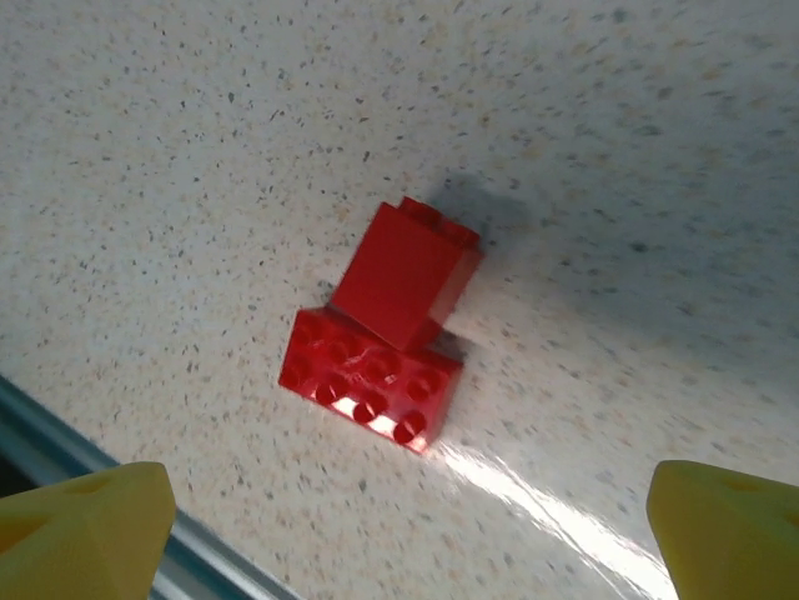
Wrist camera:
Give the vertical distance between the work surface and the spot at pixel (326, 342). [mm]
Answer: 21 mm
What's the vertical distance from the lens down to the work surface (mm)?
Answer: 175 mm
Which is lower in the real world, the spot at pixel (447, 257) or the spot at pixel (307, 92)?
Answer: The spot at pixel (307, 92)
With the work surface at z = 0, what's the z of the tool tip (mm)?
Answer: 90 mm
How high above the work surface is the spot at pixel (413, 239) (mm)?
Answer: 31 mm
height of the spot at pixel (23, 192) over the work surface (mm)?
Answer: 0 mm
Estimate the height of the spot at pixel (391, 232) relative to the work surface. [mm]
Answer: 31 mm
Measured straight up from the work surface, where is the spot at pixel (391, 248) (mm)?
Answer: 31 mm
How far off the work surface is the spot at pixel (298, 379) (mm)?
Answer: 23 mm
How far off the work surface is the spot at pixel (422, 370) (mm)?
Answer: 19 mm
